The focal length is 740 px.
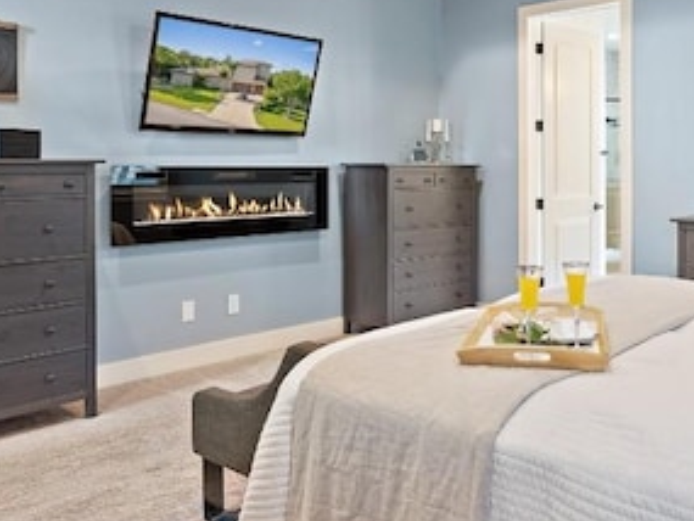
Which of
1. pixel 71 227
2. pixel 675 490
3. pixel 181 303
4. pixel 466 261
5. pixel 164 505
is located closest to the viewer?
pixel 675 490

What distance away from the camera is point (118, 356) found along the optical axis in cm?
427

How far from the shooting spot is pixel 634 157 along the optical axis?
14.2 feet

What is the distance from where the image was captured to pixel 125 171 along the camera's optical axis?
417 centimetres

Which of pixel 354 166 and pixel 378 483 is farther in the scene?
pixel 354 166

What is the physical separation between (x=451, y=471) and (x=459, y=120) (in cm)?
437

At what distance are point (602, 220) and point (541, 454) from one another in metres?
4.89

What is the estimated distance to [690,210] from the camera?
4.10 meters

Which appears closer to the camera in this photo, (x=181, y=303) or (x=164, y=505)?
(x=164, y=505)

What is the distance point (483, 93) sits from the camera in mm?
5305

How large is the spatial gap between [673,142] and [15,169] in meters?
3.44

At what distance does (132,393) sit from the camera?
412 cm

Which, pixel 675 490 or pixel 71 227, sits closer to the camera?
pixel 675 490

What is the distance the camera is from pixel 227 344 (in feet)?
15.3

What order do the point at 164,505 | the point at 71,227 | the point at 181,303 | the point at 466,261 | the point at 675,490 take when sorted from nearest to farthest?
the point at 675,490 → the point at 164,505 → the point at 71,227 → the point at 181,303 → the point at 466,261

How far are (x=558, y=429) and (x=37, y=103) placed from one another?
3.35 m

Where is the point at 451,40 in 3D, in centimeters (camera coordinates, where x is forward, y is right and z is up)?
(550, 81, 171)

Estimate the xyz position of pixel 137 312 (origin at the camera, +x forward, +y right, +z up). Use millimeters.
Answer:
(4316, -1078, -256)

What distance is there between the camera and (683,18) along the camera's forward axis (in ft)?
13.2

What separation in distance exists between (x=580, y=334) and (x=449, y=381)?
402 mm

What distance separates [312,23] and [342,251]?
1.55m

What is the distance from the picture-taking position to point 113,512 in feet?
9.16

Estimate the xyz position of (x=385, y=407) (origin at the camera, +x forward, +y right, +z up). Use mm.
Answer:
(1588, 92, -301)
